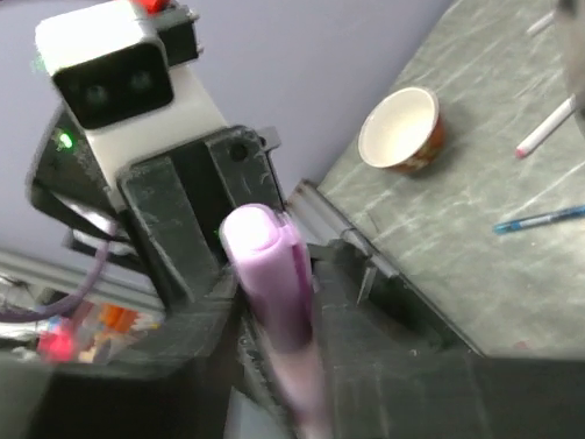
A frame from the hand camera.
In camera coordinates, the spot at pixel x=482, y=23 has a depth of 633 mm.
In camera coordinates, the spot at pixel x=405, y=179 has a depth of 628 mm.
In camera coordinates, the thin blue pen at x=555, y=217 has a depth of 455 mm.
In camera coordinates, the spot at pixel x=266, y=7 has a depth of 627 mm.
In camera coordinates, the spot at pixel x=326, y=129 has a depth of 754 mm.
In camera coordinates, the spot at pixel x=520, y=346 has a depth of 438 mm.
